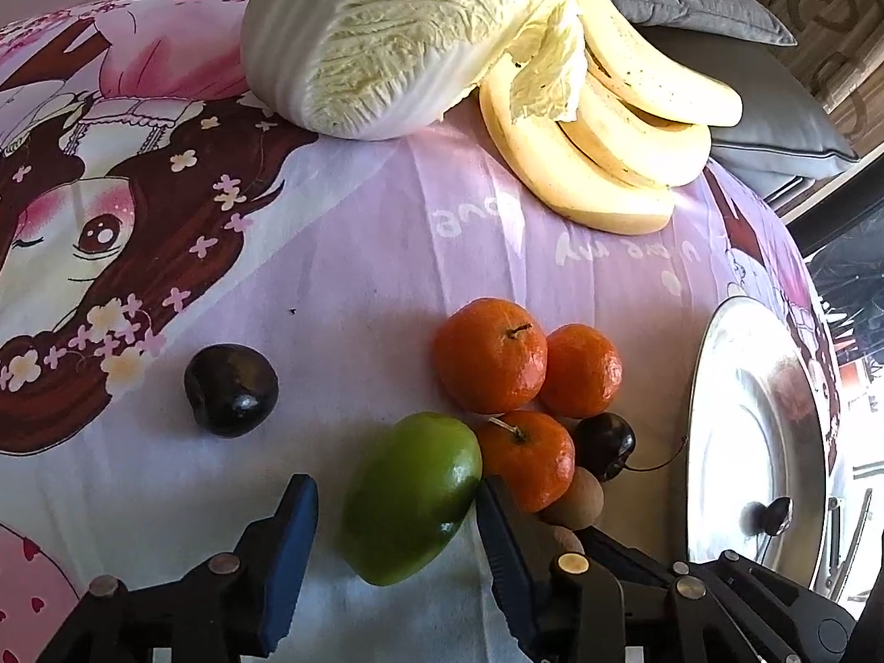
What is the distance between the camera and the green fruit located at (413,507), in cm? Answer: 11.0 centimetres.
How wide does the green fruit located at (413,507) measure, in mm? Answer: 34 millimetres.
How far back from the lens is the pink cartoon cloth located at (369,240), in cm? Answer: 16.0 centimetres.
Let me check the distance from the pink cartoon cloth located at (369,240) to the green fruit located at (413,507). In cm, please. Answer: 10.5 centimetres.
